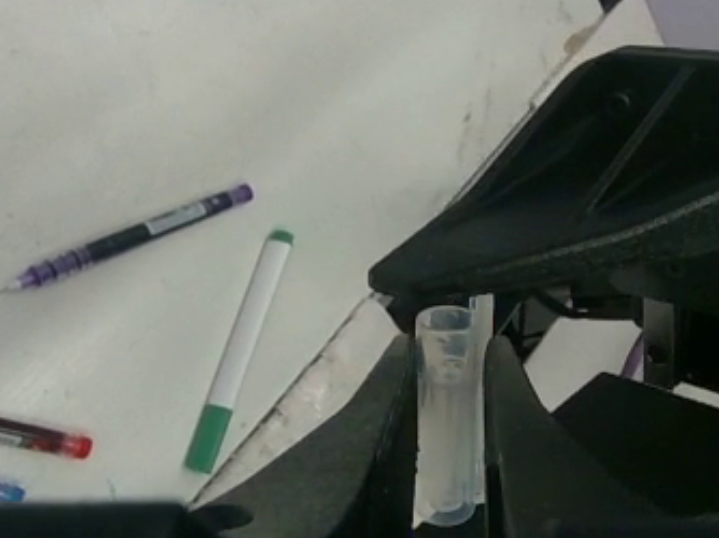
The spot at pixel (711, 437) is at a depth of 7 inches.
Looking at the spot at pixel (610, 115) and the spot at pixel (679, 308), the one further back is the spot at pixel (679, 308).
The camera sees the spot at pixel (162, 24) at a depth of 16 inches.
